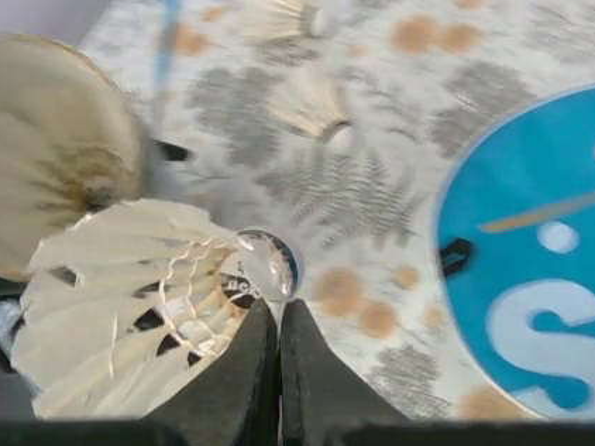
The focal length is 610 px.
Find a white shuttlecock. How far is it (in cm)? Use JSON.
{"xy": [279, 17], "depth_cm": 56.5}
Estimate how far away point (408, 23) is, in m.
0.542
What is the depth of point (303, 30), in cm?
57.0
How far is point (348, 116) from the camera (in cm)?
53.8
